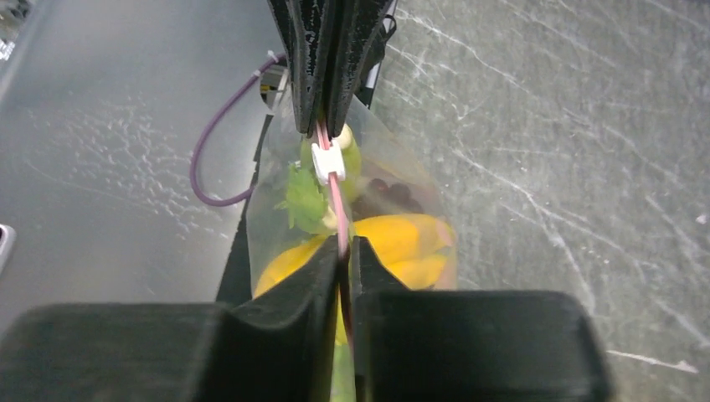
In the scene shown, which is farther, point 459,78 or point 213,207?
point 459,78

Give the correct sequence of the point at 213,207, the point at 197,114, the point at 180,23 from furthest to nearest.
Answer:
the point at 180,23, the point at 197,114, the point at 213,207

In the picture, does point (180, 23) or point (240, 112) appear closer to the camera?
point (240, 112)

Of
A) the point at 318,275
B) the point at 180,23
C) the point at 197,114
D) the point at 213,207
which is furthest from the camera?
the point at 180,23

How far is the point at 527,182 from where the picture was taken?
0.455 m

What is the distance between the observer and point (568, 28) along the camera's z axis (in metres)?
0.508

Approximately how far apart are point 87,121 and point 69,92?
0.053 meters

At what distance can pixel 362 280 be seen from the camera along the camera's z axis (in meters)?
0.095

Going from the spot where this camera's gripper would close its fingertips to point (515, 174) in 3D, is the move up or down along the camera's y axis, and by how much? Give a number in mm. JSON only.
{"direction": "up", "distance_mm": 50}

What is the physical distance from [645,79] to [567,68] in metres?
0.106

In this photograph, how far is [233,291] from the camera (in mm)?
420

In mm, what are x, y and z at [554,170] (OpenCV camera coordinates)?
(245, -37, 459)

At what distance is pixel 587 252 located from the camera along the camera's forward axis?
1.425 feet

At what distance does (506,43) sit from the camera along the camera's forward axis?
1.648ft

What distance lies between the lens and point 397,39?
1.654ft

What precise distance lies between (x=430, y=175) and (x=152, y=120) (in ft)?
1.207

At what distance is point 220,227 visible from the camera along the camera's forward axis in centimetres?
43.9

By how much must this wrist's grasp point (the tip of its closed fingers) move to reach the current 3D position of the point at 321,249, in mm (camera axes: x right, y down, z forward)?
(-8, -2, -24)

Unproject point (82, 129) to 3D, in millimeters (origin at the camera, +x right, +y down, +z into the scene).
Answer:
(-366, -92, 471)

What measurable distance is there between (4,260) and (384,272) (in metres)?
0.544

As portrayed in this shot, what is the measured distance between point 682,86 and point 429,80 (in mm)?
344

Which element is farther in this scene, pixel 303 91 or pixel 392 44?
pixel 392 44

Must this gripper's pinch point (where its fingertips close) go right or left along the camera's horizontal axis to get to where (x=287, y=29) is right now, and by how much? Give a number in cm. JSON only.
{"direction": "left", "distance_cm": 2.0}

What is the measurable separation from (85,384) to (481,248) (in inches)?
17.38

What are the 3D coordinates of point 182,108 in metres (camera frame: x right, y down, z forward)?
(-0.235, -0.120, 0.476)

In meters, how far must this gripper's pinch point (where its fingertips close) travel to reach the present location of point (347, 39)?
0.078

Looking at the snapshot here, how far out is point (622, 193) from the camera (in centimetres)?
45.2
